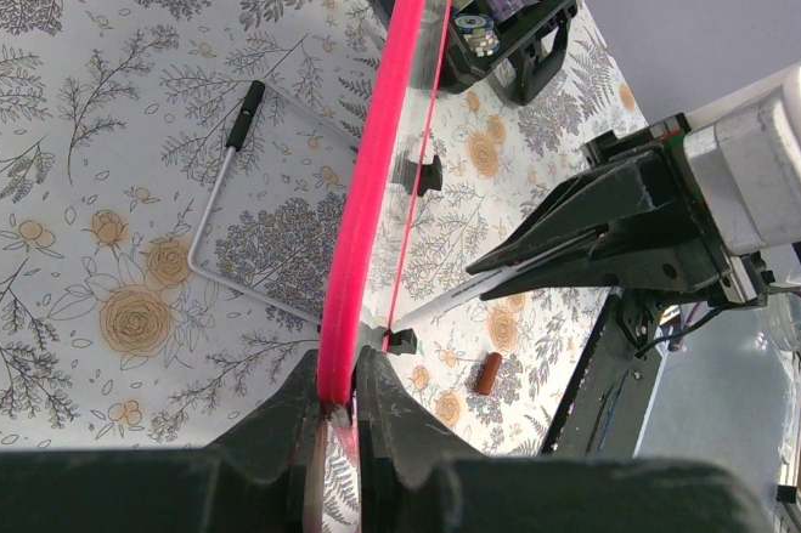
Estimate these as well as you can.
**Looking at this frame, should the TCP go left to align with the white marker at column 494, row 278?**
no

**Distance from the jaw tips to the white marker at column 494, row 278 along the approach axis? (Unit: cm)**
around 11.0cm

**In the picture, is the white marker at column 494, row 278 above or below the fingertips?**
above

